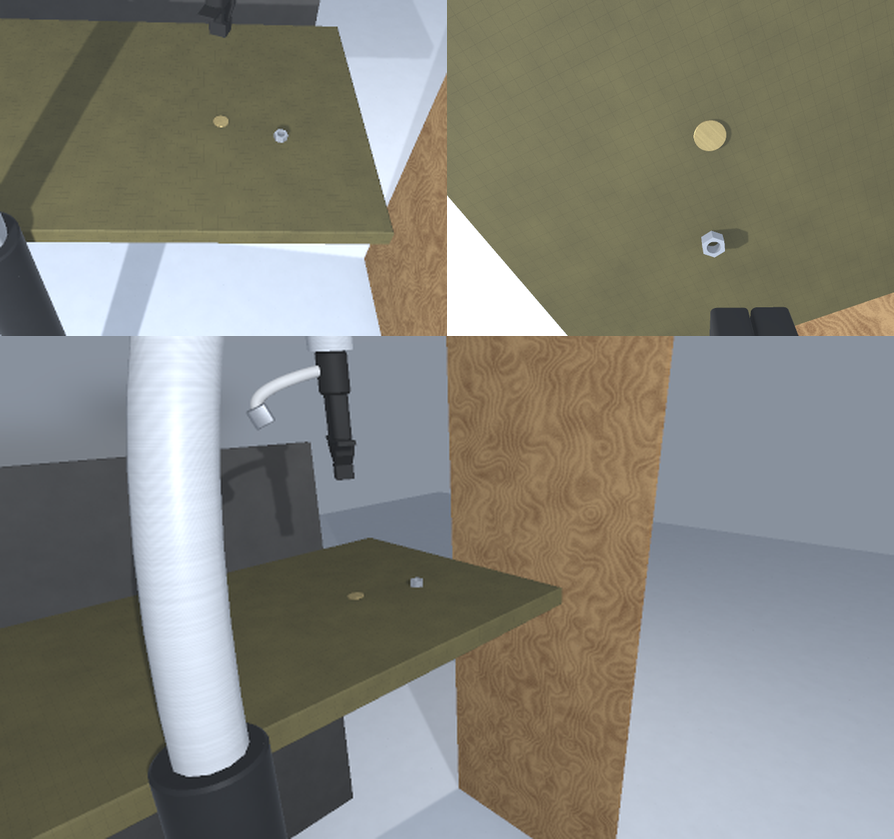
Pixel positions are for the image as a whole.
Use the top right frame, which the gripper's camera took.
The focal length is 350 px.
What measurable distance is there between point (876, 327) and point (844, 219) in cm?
41.6

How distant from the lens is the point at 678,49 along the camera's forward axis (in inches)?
9.67

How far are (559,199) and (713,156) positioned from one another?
134mm

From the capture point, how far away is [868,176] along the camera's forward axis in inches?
11.62

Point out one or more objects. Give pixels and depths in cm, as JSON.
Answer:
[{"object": "nut", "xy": [715, 249], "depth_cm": 31.6}, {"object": "coin", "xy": [710, 135], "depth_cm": 27.2}]

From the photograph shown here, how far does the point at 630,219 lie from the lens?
0.999 feet

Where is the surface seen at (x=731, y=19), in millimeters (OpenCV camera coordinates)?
(42, -102, 238)

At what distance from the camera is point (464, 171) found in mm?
279

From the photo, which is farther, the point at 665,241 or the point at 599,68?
the point at 665,241

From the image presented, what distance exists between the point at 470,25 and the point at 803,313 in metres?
0.389

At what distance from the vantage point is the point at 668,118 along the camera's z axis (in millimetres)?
267

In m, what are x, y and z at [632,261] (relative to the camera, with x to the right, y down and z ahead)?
(-0.035, 0.087, 0.324)

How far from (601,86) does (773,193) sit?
0.549ft

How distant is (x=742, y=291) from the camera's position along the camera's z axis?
0.345 m

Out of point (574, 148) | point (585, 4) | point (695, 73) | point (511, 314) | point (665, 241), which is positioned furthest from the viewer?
point (511, 314)

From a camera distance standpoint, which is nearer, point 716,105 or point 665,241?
point 716,105

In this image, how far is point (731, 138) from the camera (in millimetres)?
276

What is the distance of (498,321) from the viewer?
1.572 metres
